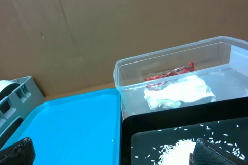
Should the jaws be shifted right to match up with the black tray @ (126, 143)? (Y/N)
Y

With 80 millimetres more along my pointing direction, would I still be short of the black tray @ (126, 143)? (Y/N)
Y

